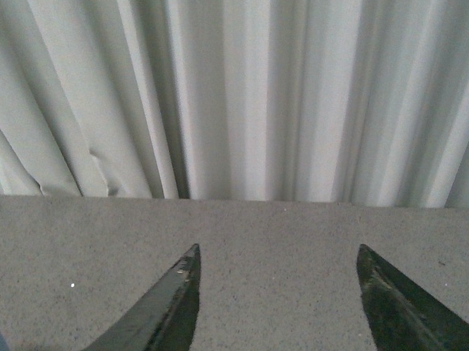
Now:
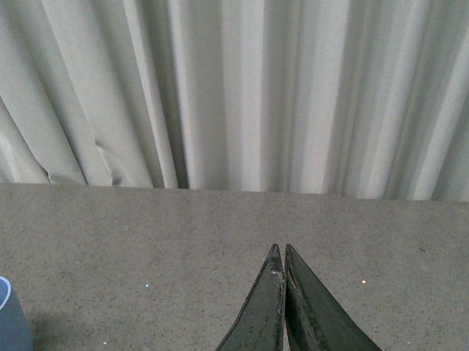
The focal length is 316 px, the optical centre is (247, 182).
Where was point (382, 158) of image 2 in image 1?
[394, 165]
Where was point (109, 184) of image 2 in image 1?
[105, 195]
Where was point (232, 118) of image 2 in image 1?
[235, 124]
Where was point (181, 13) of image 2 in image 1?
[180, 12]
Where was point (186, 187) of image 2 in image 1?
[187, 197]
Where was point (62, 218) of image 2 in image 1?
[55, 233]
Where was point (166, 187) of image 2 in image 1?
[166, 197]
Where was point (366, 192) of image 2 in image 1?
[377, 201]
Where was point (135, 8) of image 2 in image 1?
[130, 7]
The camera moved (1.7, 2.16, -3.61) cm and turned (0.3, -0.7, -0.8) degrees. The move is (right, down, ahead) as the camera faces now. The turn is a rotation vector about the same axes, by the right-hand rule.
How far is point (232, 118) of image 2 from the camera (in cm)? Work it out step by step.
Match in image 1: (235, 124)
Lens distortion: small
Corrected for the turn = (235, 124) rotated by (-0.3, 0.7, 0.8) degrees = (240, 126)
Parallax in x = 240 - 232 = 8 px, too small to triangulate
Depth ~ 63.8 cm
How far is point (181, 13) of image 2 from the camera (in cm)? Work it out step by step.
Match in image 1: (180, 12)
Lens distortion: small
Corrected for the turn = (180, 12) rotated by (-0.3, 0.7, 0.8) degrees = (187, 14)
Parallax in x = 187 - 181 = 6 px, too small to triangulate
Depth ~ 51.2 cm
